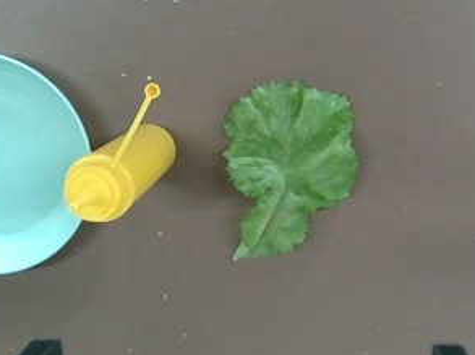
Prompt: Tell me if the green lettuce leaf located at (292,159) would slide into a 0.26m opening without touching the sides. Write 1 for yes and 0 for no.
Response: 1

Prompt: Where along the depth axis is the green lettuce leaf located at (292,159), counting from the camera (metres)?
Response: 0.547m

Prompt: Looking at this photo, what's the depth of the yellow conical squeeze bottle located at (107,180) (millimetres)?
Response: 409mm

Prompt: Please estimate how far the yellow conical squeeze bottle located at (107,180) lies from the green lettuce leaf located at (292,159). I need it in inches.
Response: 7.2in

